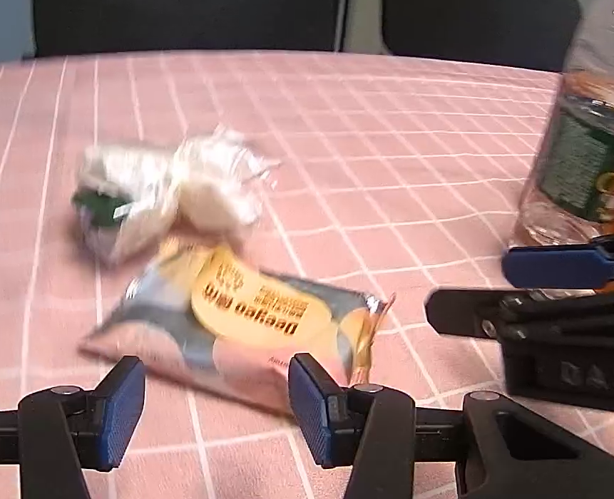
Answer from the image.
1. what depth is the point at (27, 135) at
The depth is 38.8 centimeters.
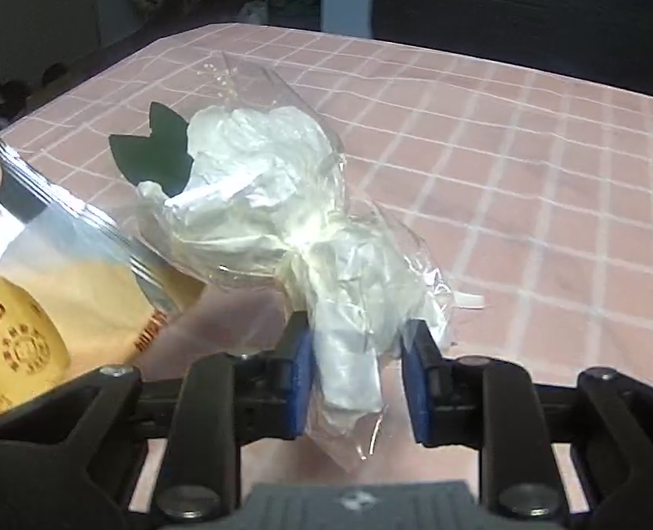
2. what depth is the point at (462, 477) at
The depth is 20.2 centimeters.
